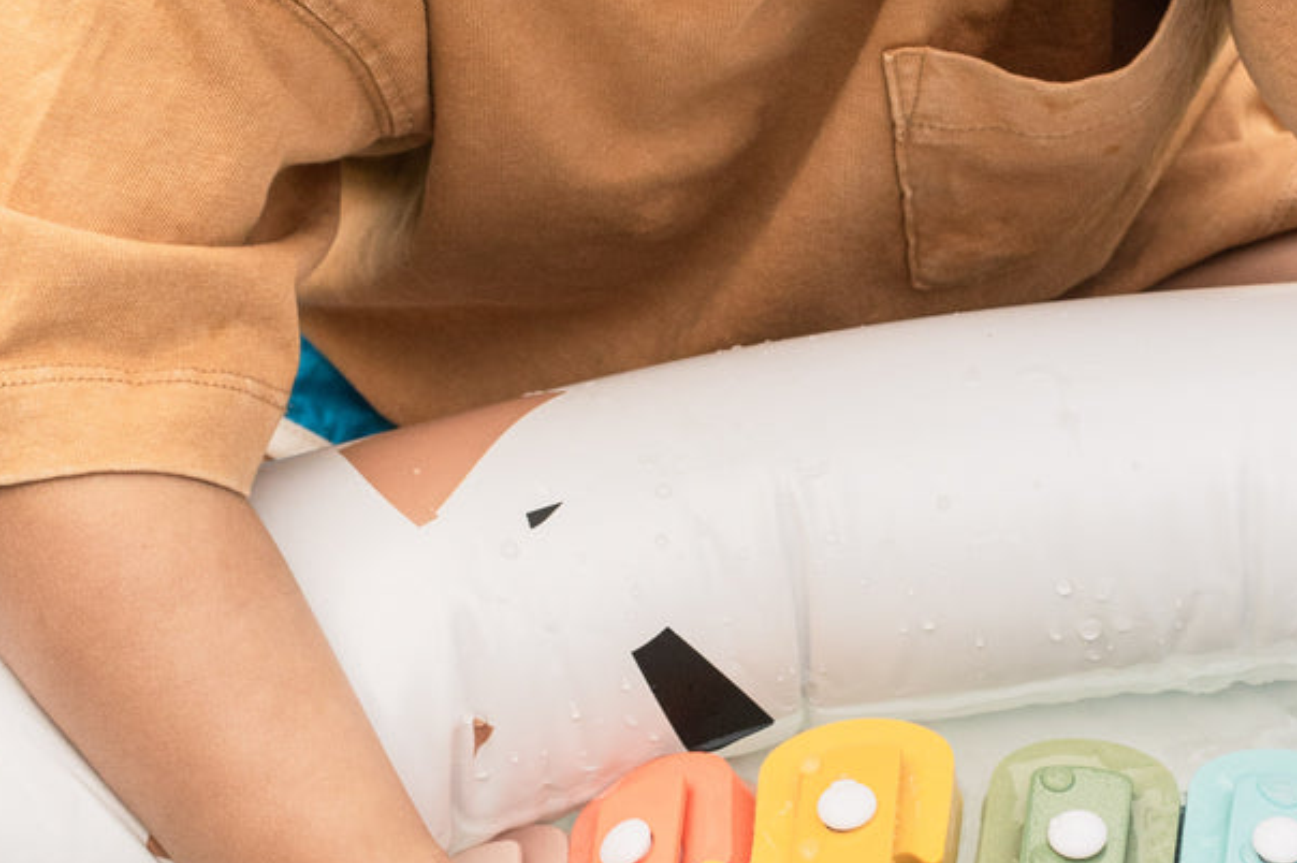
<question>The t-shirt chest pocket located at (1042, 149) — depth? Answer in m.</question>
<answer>1.022 m</answer>
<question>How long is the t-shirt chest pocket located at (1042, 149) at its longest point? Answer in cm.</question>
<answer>10.1 cm</answer>
